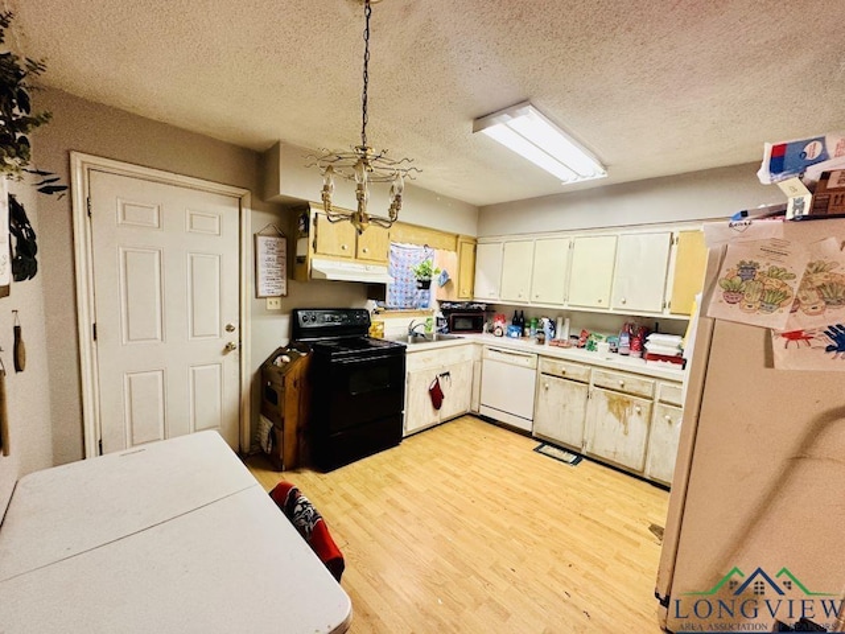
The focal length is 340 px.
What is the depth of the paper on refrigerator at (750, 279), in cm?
98.3
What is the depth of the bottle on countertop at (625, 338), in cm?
314.4
